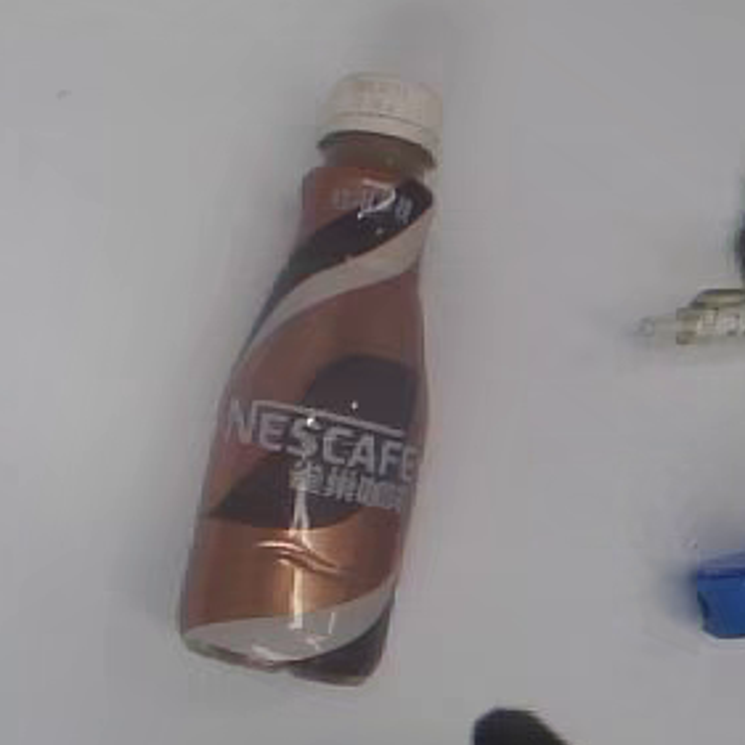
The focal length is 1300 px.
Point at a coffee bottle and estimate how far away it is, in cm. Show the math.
Position in the image: (319, 414)
Edges: (271, 669), (395, 80)
Span in pixels = √((395 - 271)² + (669 - 80)²) = 602 px
Physical span ≈ 16.2 cm
Depth = focal length × physical span / span in pixels = 1300 × 16.2 / 602 = 35.0 cm
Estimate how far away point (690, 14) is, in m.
0.398
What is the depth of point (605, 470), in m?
0.394
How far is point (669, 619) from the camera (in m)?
0.394
